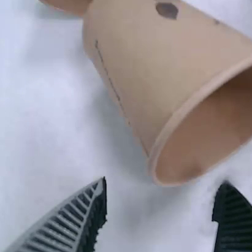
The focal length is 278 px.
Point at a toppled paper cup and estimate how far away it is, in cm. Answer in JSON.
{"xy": [184, 94], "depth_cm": 9.5}
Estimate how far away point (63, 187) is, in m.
0.188
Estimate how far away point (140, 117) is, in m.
0.113
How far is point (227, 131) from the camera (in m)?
0.150
